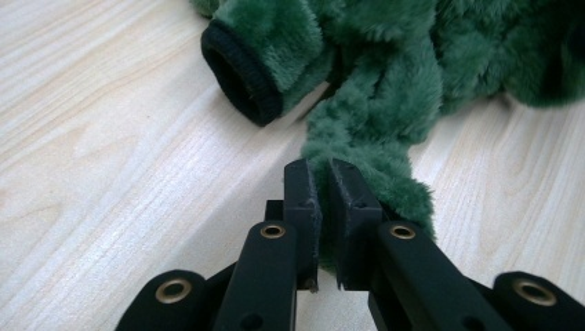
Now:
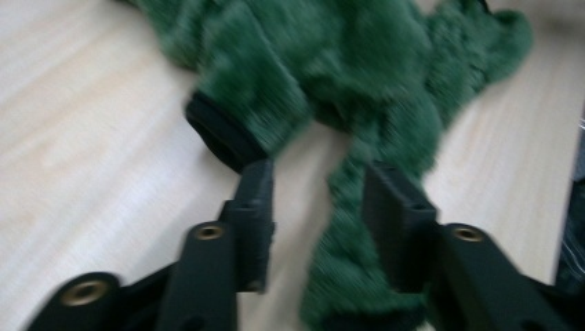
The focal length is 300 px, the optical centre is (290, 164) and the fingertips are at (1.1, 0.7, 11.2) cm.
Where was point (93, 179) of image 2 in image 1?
[126, 170]
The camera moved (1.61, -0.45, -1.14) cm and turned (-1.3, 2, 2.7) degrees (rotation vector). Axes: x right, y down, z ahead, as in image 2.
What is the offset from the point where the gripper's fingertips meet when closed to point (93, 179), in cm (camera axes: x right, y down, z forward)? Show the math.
Match in image 1: (126, 170)
Lens distortion: small, but the point shifts too little to triangulate reliably
Depth by eye: about 14.2 cm
Right of the camera: about -9.5 cm
Down from the camera: about 0.7 cm
From the fingertips = (right, down, depth) - fingertips = (-9.5, 0.7, 14.2) - (1.1, 0.7, 11.2) = (-10.6, 0.0, 3.0) cm
Is that point where the fingertips would close? no
